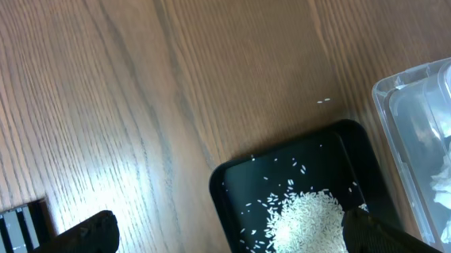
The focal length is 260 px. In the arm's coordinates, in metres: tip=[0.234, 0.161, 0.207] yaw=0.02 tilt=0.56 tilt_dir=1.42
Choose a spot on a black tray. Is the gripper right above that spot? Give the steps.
Black tray: pixel (333, 151)
Where the gripper would land: (208, 176)
Offset right in the image ≈ 0.156 m
Offset up in the image ≈ 0.031 m
Image right, in the arm's axes = (cos(yaw), sin(yaw)) = (cos(0.02), sin(0.02)) = (1.000, 0.020)
Image up, in the arm's axes = (-sin(yaw), cos(yaw)) = (-0.020, 1.000)
Move = offset right × image right + offset up × image up = 0.156 × (1.000, 0.020) + 0.031 × (-0.020, 1.000) = (0.155, 0.034) m
Target = tip + move = (0.234, 0.161) + (0.155, 0.034) = (0.389, 0.195) m
Distance to move = √(0.155² + 0.034²) = 0.159 m
Lined up (within 0.02 m)? 0.159 ≥ 0.02, so no
